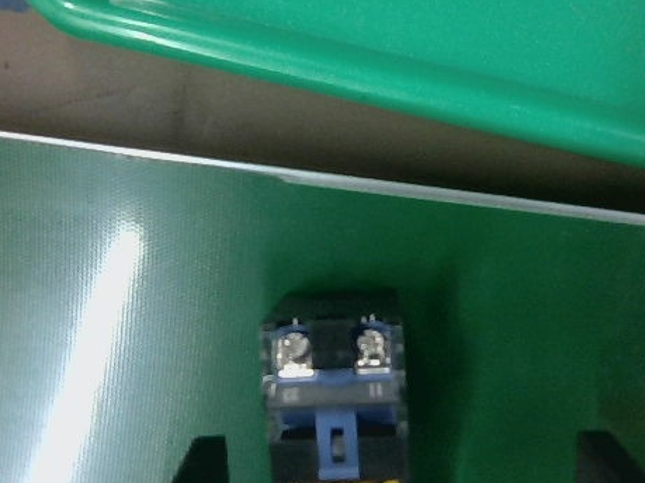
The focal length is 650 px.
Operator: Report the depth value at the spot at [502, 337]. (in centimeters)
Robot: Maybe 15.9 cm.
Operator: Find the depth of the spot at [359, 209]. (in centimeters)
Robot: It's roughly 15.8 cm from the lens.
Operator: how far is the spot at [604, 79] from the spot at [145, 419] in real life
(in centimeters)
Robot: 17.9 cm or so.
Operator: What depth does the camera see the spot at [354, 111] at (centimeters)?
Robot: Roughly 22.4 cm from the viewpoint.
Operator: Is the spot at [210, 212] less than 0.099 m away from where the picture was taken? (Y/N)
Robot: N
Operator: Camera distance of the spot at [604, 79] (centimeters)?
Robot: 21.7 cm from the camera.
